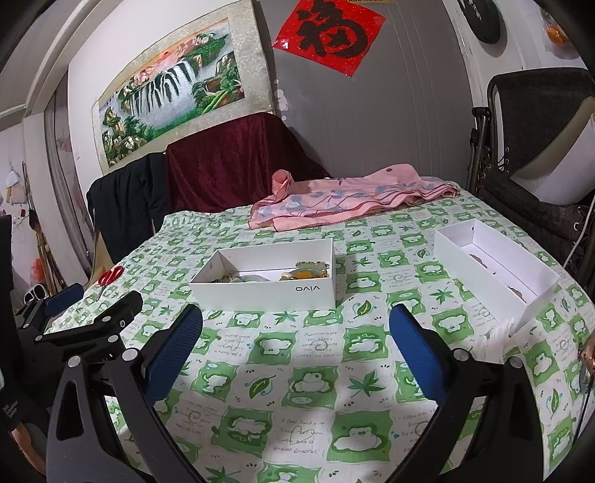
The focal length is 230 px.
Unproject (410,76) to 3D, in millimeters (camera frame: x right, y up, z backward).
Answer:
(414, 602, -584)

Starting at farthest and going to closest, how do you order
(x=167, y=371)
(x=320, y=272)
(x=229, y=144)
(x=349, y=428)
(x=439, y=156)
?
1. (x=439, y=156)
2. (x=229, y=144)
3. (x=320, y=272)
4. (x=349, y=428)
5. (x=167, y=371)

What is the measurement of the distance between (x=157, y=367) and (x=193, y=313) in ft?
0.120

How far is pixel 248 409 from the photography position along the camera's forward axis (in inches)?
6.06

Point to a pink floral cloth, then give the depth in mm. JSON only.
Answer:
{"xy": [350, 203], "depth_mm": 497}

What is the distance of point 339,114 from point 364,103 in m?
0.103

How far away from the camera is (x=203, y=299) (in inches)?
11.11

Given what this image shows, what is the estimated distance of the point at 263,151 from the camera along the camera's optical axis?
62.6 cm

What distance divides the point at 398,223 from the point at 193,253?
432mm

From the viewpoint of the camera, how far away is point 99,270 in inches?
32.89

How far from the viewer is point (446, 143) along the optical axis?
2.176 feet

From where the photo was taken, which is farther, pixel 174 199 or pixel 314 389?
pixel 174 199

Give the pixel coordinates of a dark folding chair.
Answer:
(532, 149)

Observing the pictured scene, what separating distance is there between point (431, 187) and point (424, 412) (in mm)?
553

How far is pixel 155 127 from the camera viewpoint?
2.730ft

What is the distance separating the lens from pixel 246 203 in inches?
27.75

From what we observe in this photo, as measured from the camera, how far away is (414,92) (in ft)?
2.000

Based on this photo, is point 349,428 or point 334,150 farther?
point 334,150

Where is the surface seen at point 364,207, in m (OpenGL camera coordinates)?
(0.146, 0.077, -0.467)

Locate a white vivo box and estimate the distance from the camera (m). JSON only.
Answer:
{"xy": [264, 292], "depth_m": 0.256}
